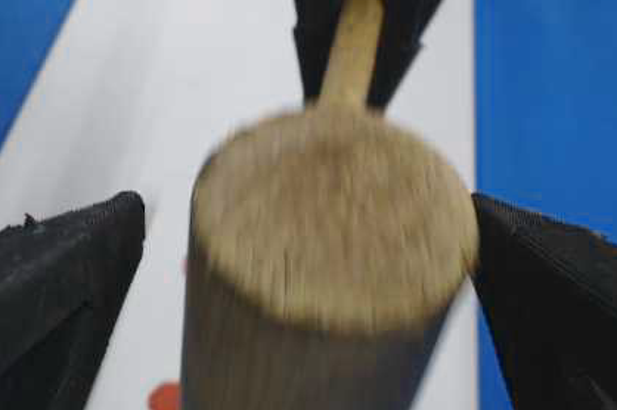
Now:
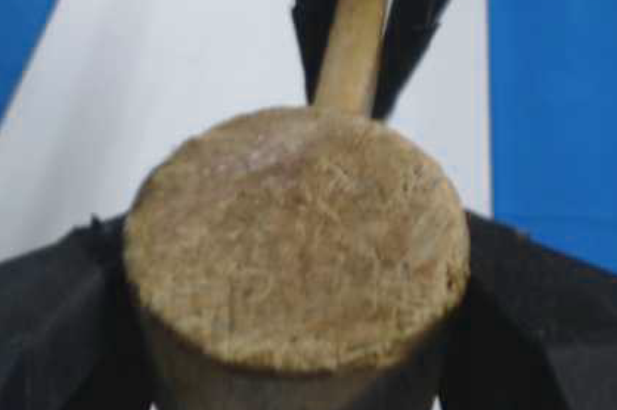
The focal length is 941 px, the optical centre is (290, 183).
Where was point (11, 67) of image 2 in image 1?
[15, 88]
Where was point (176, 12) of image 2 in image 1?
[176, 40]
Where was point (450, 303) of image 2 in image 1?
moved
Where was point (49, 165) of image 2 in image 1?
[50, 183]
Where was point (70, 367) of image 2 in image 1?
on the gripper
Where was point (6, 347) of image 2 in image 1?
on the gripper
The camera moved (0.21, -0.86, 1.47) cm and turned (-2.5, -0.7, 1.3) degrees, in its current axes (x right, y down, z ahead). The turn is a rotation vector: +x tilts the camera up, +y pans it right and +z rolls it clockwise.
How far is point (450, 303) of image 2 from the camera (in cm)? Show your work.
Same point in image 1: it moved, so can't triangulate
Estimated depth: about 10.7 cm
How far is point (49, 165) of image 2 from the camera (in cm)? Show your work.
Same point in image 1: (50, 183)
Lens distortion: small
Without the rotation = (50, 183) rotated by (2.5, 0.7, -1.3) degrees = (62, 147)
Shift in y = 147 - 165 = -18 px
Pixels from centre = 147 - 183 = -36 px
Depth = (focal length * move down - pixels from centre * move ahead) / shift = (941 * (-0.86) - (-36) * 1.47) / (-18) = (-809.26 - (-52.92)) / (-18) = -756.34 / (-18) = 42.0 cm
